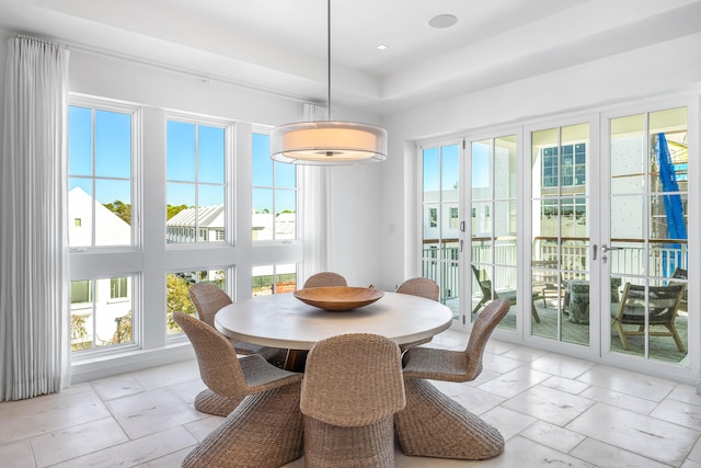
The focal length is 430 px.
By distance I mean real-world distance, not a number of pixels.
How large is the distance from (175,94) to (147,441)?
9.33ft

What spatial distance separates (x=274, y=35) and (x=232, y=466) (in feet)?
10.8

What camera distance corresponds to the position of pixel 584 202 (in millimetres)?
4004

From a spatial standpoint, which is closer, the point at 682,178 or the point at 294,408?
the point at 294,408

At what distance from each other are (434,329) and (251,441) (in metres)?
1.11

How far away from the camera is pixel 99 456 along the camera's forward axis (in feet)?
7.72

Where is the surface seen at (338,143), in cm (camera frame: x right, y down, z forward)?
(-6, -51, 242)

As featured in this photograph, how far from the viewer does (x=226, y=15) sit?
11.2 feet

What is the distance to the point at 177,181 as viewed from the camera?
407 cm

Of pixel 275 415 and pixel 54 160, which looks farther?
pixel 54 160

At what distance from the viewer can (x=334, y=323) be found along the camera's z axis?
2.35 m

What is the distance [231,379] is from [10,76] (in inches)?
109

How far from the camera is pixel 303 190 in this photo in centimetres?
478

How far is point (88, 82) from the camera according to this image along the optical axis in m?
3.45

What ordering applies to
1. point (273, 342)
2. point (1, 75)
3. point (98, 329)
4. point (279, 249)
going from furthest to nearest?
point (279, 249) > point (98, 329) > point (1, 75) > point (273, 342)

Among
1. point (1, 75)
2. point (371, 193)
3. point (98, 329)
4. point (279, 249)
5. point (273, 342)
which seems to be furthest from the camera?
point (371, 193)

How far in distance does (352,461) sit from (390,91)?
382cm

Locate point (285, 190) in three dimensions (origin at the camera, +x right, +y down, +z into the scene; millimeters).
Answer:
(-726, -488, 4828)

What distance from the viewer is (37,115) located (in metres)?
3.15

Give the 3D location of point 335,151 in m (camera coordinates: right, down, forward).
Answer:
(-0.09, -0.48, 2.55)

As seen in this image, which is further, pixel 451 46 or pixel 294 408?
pixel 451 46

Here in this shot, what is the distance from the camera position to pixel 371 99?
4859 millimetres

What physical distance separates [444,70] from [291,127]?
2.34 m
